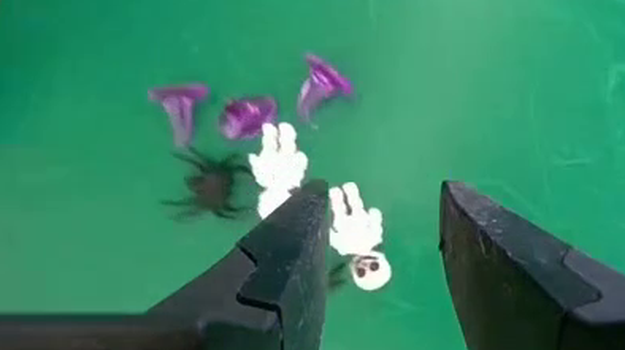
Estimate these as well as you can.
For this frame, decide whether the end effector is aligned with the small white skeleton at <354, 230> to within 0.02 m. Answer in JSON.
=> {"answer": false}
Which way to the black spider at <211, 179> from the tool tip, left or right? Answer in JSON.
=> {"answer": "left"}
